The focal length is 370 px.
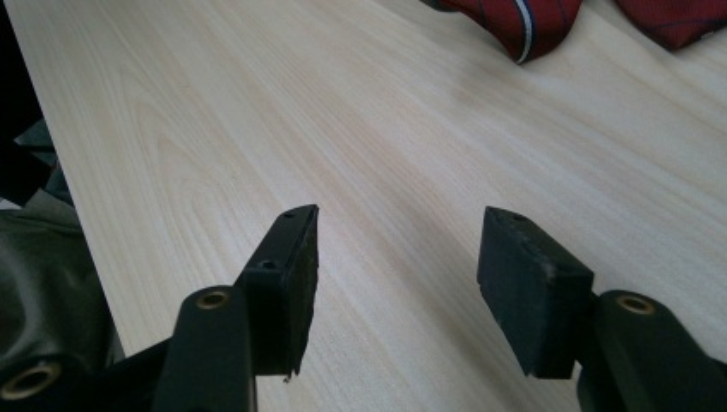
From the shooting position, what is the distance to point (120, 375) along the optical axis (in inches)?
2.45

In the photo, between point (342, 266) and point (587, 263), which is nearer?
point (587, 263)

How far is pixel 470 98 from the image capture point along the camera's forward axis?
16.7cm

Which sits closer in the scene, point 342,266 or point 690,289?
point 690,289

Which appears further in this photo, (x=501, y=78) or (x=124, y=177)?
(x=124, y=177)

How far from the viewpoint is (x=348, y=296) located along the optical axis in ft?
0.511

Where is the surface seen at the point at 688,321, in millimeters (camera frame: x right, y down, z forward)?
(103, 37, 117)

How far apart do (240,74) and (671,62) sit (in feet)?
0.683

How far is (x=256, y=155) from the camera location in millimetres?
197

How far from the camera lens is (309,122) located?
19.2 cm

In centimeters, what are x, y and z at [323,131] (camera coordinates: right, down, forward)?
(-2.0, -3.7, 18.8)

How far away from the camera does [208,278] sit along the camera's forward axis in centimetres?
18.1

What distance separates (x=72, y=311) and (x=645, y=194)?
0.345 m

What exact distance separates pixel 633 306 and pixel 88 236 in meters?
0.261

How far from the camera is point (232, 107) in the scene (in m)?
0.215

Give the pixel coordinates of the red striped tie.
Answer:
(515,21)

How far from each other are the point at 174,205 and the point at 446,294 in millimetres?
153

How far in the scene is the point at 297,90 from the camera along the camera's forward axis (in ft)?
0.665
